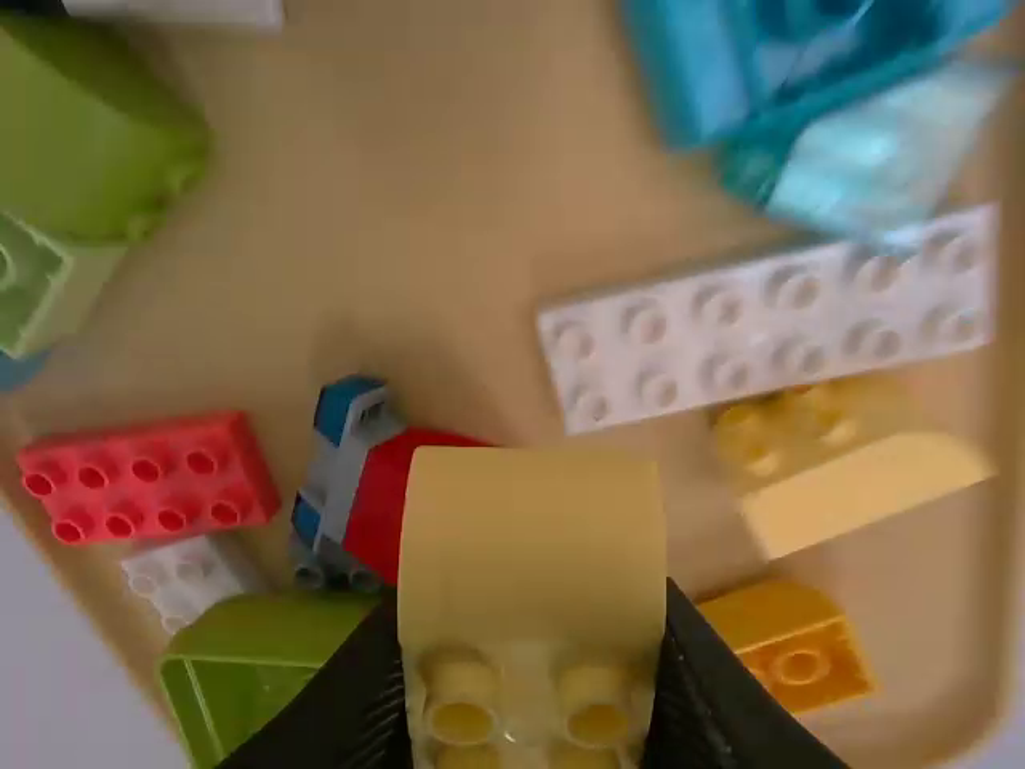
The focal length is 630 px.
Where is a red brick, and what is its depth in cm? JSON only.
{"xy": [151, 479], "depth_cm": 17.2}
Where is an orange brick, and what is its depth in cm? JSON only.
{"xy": [795, 644], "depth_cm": 17.3}
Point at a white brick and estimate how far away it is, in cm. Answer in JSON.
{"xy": [769, 322], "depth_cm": 14.6}
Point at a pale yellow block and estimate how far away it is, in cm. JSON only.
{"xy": [530, 555], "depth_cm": 7.7}
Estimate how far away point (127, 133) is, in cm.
12.1
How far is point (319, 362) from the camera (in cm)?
16.5
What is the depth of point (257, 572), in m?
0.199
